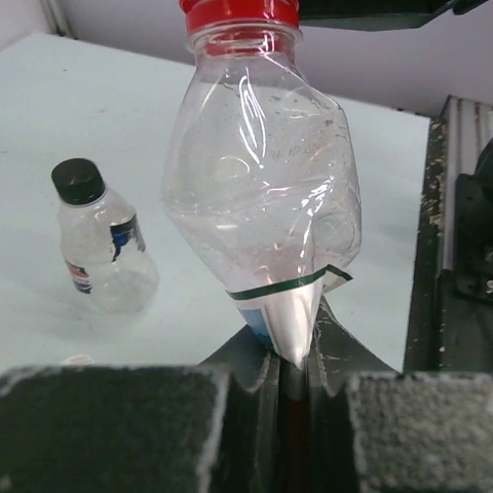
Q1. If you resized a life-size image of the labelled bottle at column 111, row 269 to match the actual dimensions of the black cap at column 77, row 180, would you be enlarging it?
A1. no

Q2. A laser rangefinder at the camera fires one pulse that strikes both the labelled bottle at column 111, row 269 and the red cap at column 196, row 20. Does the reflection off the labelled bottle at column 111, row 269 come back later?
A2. yes

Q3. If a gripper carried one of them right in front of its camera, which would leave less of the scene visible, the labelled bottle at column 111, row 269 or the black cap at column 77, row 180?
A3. the labelled bottle

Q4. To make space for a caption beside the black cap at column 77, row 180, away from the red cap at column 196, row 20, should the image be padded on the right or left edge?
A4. left

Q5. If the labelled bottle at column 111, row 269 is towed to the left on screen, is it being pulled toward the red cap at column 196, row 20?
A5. no

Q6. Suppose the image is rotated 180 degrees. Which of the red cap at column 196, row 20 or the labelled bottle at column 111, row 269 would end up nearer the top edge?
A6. the labelled bottle

